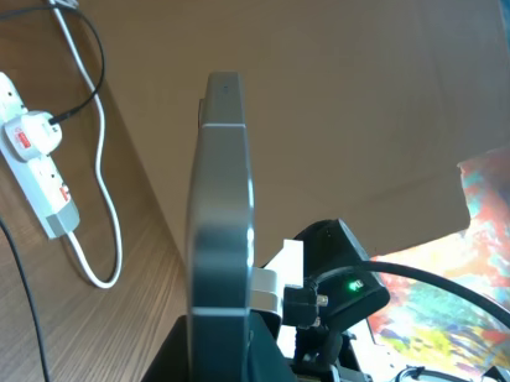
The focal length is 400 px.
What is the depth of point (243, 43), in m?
0.80
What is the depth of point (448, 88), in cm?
79.8
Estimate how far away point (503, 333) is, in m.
2.54
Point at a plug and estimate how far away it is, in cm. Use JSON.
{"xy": [32, 135], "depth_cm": 43.1}
